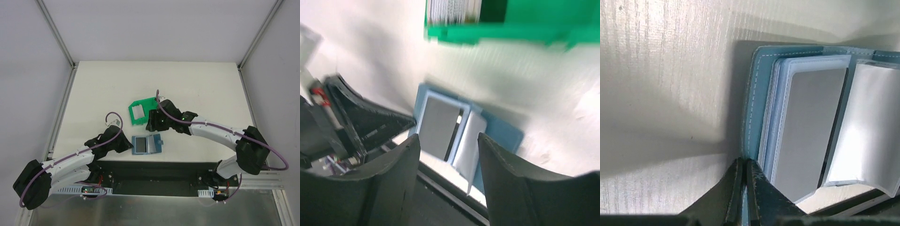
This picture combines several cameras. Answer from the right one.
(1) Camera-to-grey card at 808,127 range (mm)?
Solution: 157 mm
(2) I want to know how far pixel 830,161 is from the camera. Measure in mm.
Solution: 187 mm
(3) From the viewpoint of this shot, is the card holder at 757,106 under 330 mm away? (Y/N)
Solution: Y
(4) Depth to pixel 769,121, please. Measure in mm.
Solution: 143 mm
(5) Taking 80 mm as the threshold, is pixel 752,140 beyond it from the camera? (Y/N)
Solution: Y
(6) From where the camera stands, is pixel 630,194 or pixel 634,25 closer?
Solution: Pixel 634,25
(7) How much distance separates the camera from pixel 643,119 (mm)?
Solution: 119 mm
